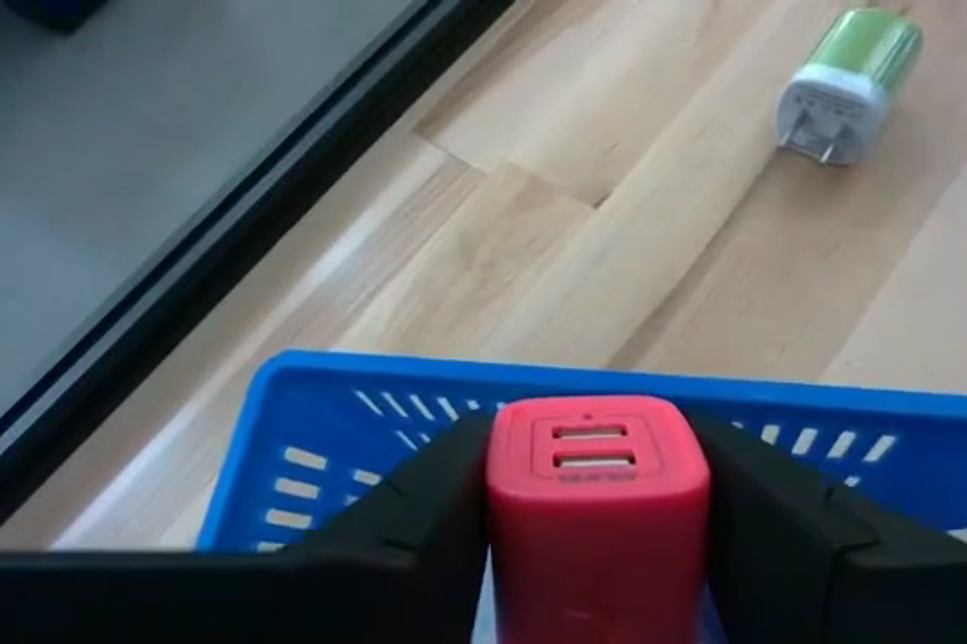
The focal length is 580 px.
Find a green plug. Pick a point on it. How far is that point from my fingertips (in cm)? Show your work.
Where the fingertips would meet: pixel (592, 428), depth ≈ 11.0 cm
Green plug: pixel (849, 72), depth ≈ 16.4 cm
Forward = object depth - fingertip depth = 16.4 - 11.0 = 5.4 cm
Right of the fingertips ≈ 7.9 cm
Down from the fingertips ≈ -9.2 cm
Total distance = √(forward² + right² + down²) = √(5.4² + 7.9² + (-9.2)²) = 13.3 cm
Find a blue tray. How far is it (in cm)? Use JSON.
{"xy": [319, 439], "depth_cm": 13.3}
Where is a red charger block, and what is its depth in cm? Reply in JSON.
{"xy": [599, 455], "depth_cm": 8.2}
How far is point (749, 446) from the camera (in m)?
0.087
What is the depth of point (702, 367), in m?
0.166
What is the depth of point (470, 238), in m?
0.201
